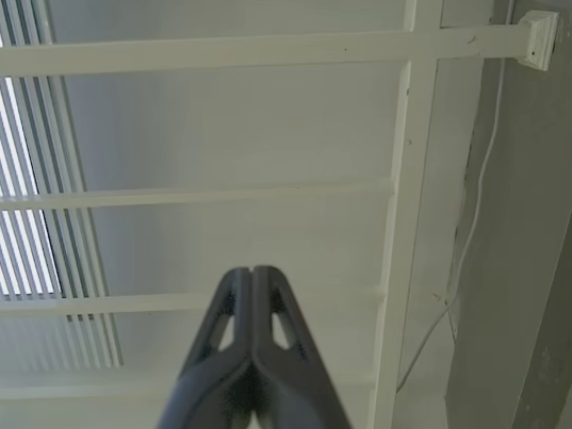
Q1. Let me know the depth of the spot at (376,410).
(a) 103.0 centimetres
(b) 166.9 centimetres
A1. (a) 103.0 centimetres

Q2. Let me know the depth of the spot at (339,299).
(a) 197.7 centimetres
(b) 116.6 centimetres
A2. (b) 116.6 centimetres

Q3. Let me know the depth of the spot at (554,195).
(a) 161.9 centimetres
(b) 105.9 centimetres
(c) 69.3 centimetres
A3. (c) 69.3 centimetres

